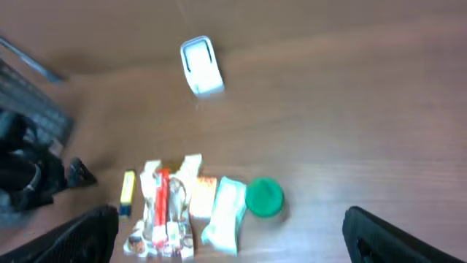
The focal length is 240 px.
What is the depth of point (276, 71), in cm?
65.5
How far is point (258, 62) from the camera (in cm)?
69.5
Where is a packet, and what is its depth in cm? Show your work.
Position in the image: (220, 234)
Endpoints: (213, 210), (242, 220)
Apparent size = sqrt((242 - 213)^2 + (220 - 210)^2) = 31 px
Actual size ≈ 6.3 cm
Distance from the camera = focal length * actual size / apparent size = 240 * 6.3 / 31 = 48.8 cm
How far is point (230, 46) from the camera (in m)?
0.700
